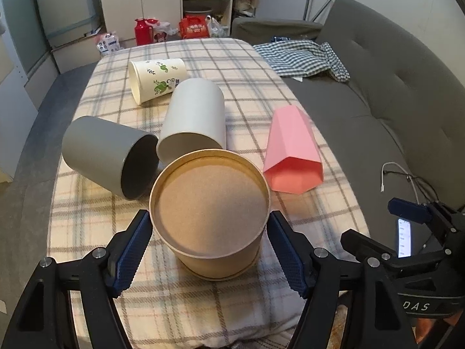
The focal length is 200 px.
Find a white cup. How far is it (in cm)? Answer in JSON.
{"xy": [196, 120], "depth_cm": 18.3}
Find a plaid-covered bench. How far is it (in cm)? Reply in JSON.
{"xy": [184, 306], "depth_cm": 14.6}
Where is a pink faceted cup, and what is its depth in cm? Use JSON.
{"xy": [292, 151], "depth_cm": 17.7}
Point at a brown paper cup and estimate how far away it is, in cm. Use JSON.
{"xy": [210, 219], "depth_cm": 11.6}
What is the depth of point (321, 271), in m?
0.061
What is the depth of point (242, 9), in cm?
164.9
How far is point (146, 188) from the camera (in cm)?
21.3
